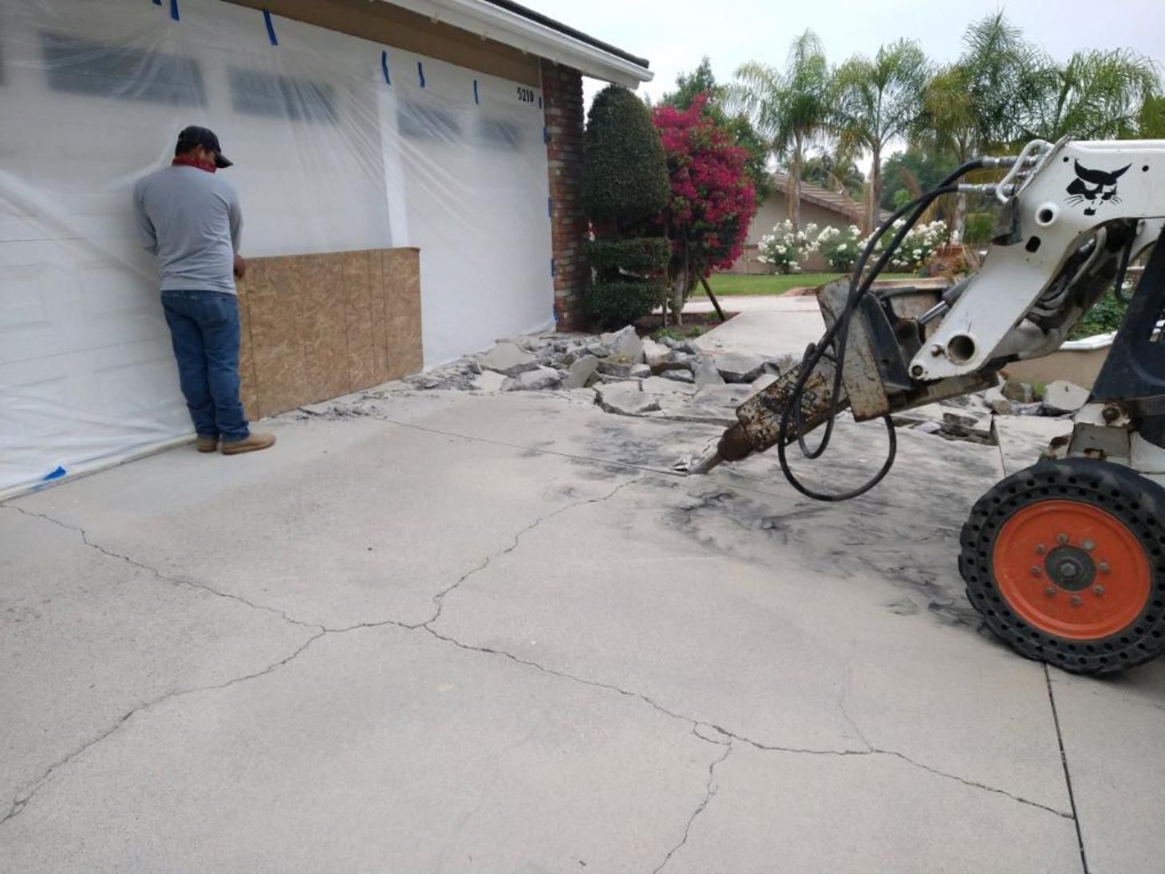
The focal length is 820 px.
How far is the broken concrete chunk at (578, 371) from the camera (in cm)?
688.3
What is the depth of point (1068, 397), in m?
6.492
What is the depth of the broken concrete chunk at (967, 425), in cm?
576.2
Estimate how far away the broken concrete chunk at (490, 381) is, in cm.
709.8
